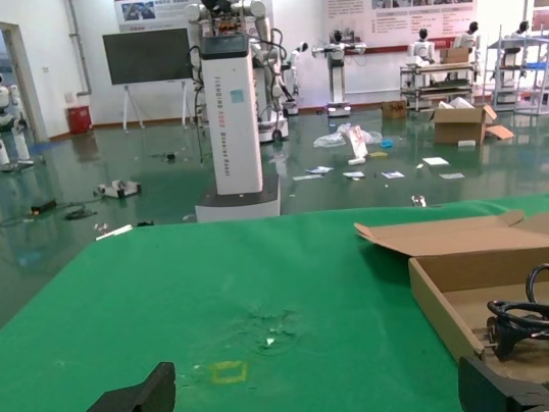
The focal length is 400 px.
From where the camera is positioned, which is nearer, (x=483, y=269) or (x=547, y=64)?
(x=483, y=269)

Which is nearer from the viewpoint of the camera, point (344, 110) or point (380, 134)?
point (380, 134)

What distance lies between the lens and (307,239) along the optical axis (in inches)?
28.52

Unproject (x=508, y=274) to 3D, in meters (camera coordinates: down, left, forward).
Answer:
(0.091, -0.311, 0.522)

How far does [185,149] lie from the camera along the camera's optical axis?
5.09 m

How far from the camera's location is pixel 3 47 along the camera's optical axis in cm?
558.9

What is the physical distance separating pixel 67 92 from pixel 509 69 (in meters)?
6.62

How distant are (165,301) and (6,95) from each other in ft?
16.53

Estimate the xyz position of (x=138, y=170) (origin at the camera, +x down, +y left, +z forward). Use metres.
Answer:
(-0.384, 1.477, 4.374)

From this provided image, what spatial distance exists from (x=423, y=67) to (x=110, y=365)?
5.97 m

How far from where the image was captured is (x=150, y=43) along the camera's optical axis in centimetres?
608.7

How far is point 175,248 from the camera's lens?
735mm

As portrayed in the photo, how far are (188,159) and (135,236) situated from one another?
4.02m

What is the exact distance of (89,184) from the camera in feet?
13.28

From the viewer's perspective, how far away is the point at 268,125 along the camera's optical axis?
4.89m

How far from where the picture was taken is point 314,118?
19.794 feet

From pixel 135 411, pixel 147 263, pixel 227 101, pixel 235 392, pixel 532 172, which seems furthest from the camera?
pixel 532 172

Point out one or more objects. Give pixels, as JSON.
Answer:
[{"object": "cord", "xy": [544, 317]}]
